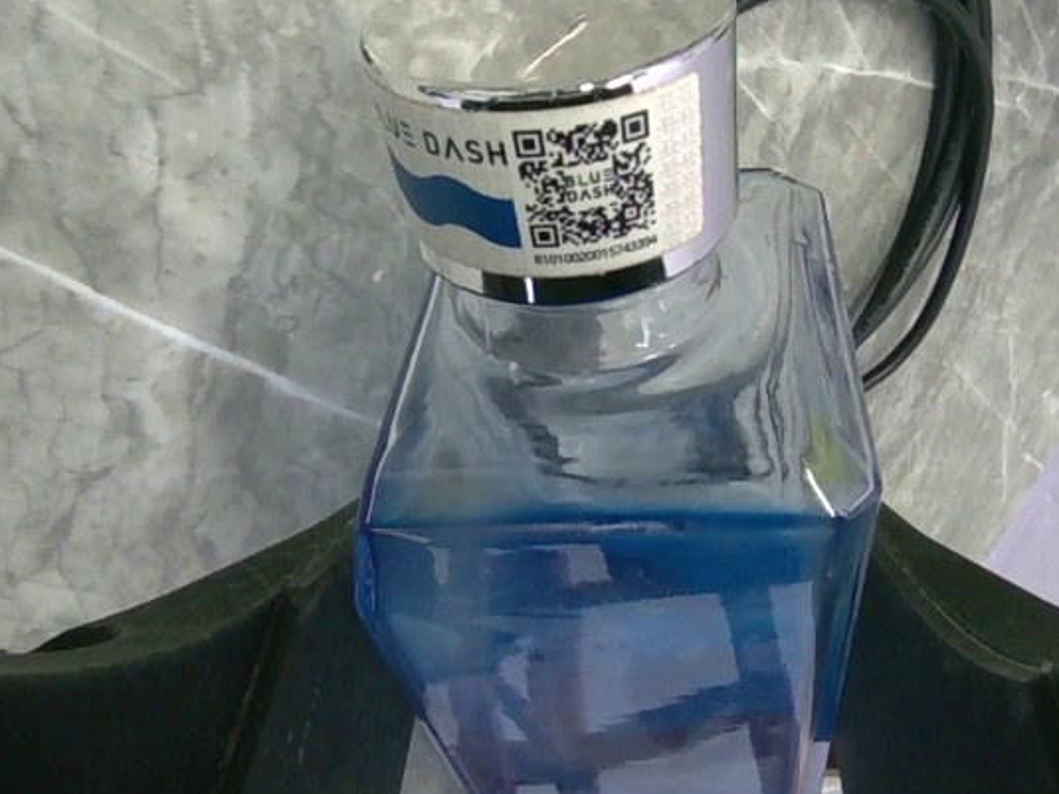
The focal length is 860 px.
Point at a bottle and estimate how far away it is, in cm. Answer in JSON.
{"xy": [614, 527], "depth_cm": 9.1}
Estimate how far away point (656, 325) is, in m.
0.093
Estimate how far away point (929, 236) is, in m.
0.274
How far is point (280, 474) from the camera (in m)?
0.205
